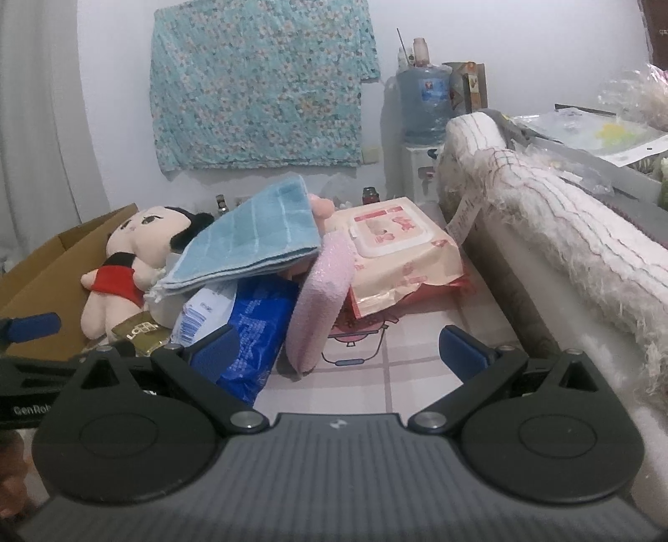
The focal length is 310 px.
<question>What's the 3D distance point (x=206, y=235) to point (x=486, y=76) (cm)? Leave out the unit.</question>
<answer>172.2</answer>
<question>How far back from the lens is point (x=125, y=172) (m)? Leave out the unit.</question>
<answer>1.356</answer>
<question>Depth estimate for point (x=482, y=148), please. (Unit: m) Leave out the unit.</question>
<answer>0.322</answer>
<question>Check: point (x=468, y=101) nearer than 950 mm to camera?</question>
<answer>No.</answer>
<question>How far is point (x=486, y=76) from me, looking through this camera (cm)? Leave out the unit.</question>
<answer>139.7</answer>
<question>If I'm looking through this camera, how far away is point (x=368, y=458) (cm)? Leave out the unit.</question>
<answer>4.6</answer>
